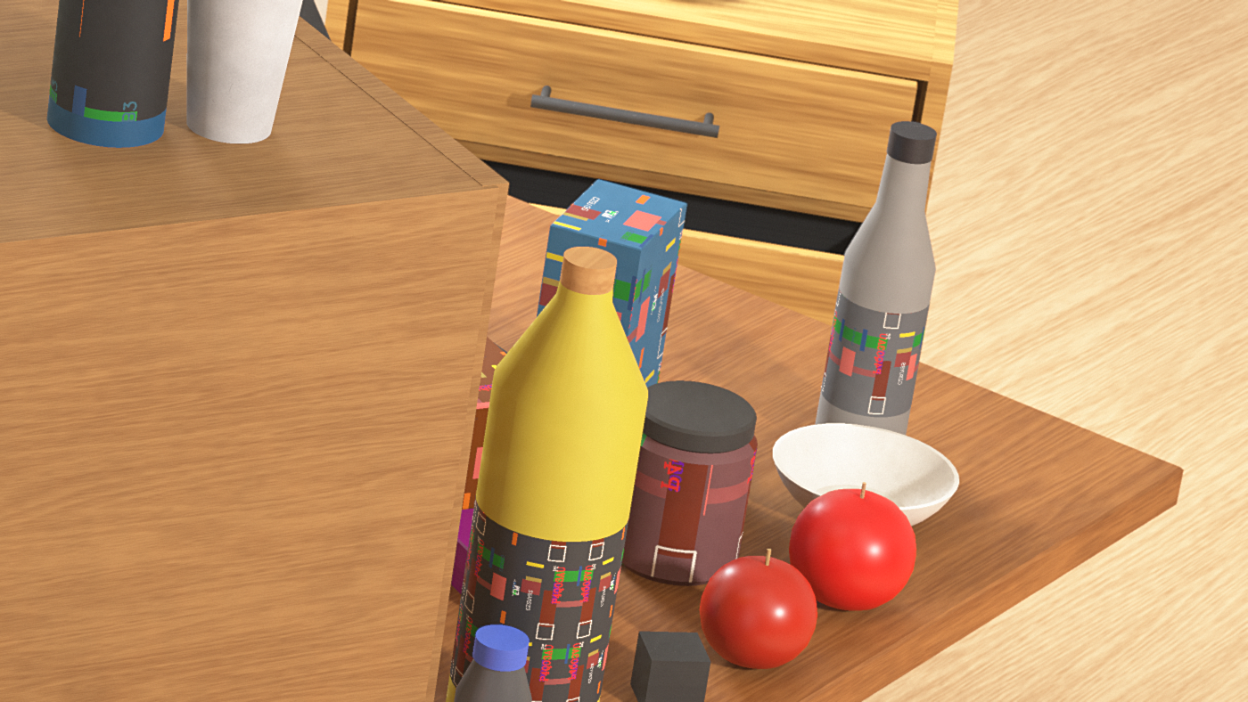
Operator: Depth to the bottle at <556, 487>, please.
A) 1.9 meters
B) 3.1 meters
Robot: B
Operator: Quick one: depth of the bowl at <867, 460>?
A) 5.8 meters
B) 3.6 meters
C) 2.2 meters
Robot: B
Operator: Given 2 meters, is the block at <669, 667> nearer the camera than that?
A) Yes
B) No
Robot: B
